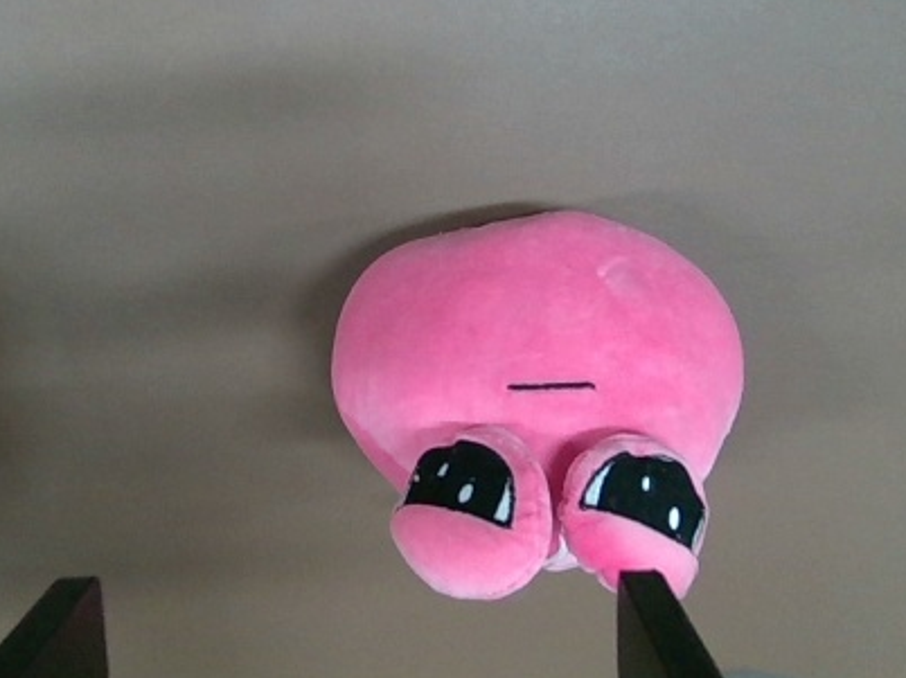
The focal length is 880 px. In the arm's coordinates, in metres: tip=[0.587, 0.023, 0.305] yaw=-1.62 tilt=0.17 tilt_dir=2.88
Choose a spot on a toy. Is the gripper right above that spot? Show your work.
Toy: at (537, 368)
Going straight down, the gripper lands at: (410, 252)
Error right in the image ~ 0.053 m
Error up in the image ~ -0.029 m
Image right, in the arm's axes = (cos(yaw), sin(yaw)) = (cos(-1.62), sin(-1.62)) = (-0.049, -0.999)
Image up, in the arm's axes = (-sin(yaw), cos(yaw)) = (0.999, -0.049)
Move = error right * image right + error up * image up = 0.053 * (-0.049, -0.999) + (-0.029) * (0.999, -0.049) = (-0.032, -0.052) m
Goal = tip + move = (0.587, 0.023) + (-0.032, -0.052) = (0.555, -0.029) m
Distance to move = sqrt((-0.032)**2 + (-0.052)**2) = 0.061 m
Lined up (within 0.02 m)? 0.061 >= 0.02, so no
